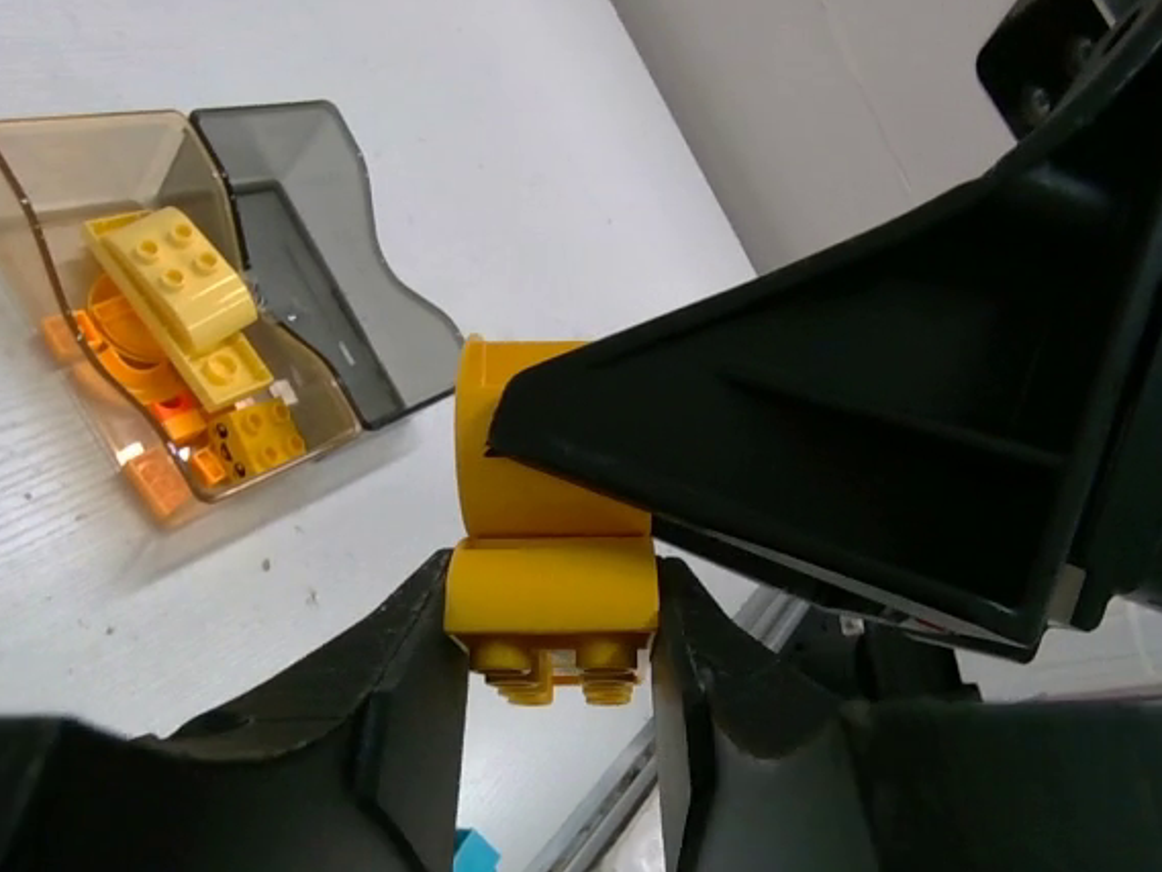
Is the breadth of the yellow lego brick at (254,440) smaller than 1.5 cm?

No.

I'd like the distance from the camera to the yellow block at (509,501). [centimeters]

12.9

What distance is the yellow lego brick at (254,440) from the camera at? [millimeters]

359

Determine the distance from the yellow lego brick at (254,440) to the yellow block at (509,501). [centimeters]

26.9

